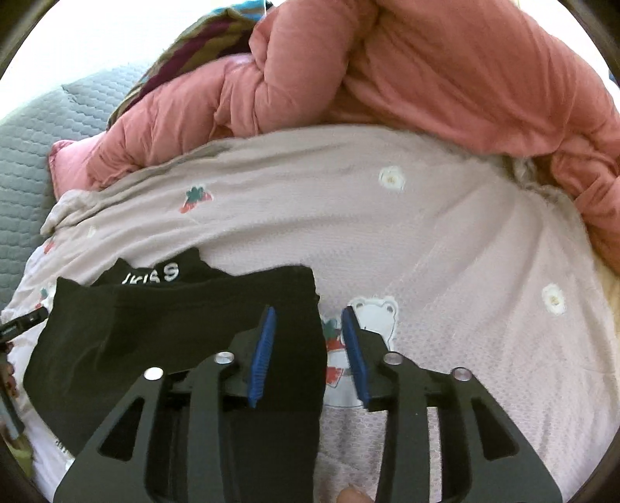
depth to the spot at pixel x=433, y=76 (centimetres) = 22.7
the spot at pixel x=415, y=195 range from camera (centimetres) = 25.0
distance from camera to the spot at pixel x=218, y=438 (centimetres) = 4.4
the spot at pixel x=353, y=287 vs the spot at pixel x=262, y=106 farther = spot at pixel x=262, y=106
